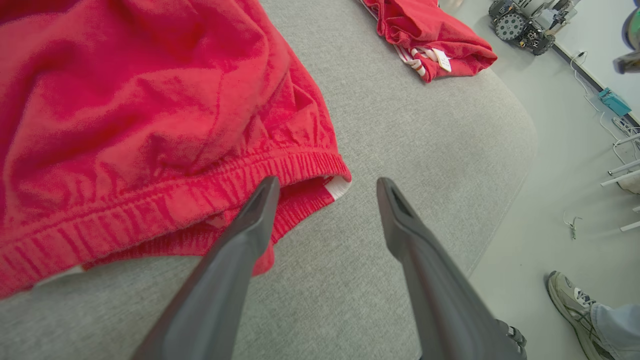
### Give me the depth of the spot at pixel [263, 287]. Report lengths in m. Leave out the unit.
0.13

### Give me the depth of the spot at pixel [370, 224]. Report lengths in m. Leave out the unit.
0.18

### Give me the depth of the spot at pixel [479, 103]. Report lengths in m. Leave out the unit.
0.35

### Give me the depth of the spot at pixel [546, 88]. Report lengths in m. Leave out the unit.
1.79

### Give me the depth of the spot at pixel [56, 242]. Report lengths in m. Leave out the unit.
0.09

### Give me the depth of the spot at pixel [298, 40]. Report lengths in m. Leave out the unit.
0.24

